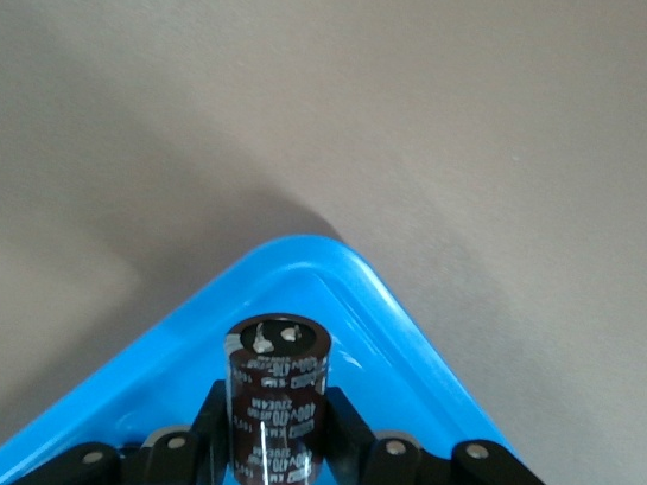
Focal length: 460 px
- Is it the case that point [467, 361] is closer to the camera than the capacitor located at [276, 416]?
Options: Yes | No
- No
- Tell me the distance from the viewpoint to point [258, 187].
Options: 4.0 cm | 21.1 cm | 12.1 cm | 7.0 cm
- 21.1 cm
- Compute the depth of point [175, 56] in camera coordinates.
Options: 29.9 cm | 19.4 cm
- 19.4 cm
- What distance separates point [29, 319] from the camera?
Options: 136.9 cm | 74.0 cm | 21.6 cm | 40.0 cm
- 21.6 cm
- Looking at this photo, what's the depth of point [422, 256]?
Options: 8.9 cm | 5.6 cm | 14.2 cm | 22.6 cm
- 22.6 cm
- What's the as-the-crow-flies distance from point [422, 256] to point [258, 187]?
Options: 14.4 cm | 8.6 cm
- 8.6 cm
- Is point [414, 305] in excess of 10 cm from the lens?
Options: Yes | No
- Yes
